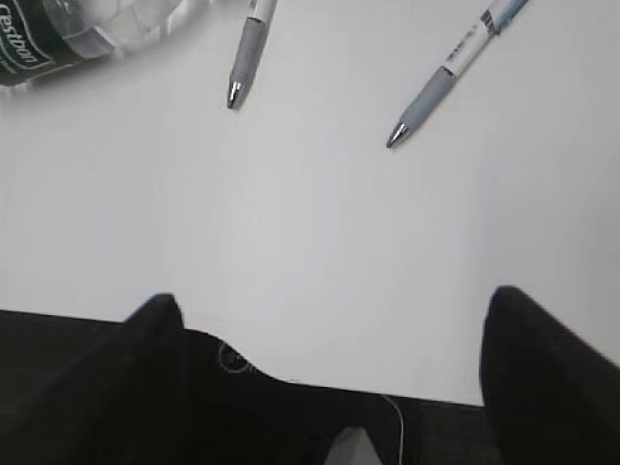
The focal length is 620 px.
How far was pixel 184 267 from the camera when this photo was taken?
1.240ft

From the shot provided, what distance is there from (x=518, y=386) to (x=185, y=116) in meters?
0.31

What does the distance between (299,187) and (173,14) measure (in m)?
0.13

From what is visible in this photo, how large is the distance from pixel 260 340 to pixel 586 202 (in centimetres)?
20.1

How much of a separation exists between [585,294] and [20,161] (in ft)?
1.14

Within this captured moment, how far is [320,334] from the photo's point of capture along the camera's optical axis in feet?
1.18

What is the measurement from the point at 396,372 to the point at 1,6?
293 mm

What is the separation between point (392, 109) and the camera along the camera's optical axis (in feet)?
1.16

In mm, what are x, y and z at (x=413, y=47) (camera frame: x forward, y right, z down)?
(352, 60, -107)

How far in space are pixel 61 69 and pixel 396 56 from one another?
0.689 ft

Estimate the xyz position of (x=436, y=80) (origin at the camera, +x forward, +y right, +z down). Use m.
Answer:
(0.341, 0.071, -0.086)

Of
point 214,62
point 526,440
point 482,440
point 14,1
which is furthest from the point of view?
point 482,440

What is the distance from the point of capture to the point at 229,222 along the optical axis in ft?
1.22

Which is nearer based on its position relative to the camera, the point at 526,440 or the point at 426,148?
the point at 526,440

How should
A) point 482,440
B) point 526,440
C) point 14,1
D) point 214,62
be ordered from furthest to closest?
point 482,440
point 214,62
point 14,1
point 526,440

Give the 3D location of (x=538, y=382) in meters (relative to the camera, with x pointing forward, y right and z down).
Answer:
(0.093, 0.034, 0.023)

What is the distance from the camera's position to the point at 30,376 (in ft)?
3.86

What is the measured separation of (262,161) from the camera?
1.211 feet

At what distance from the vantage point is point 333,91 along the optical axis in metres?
0.36

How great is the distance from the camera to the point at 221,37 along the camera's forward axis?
1.231 ft

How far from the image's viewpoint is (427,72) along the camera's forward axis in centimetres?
35.0

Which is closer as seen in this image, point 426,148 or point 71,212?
point 426,148

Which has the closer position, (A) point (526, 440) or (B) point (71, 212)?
(A) point (526, 440)
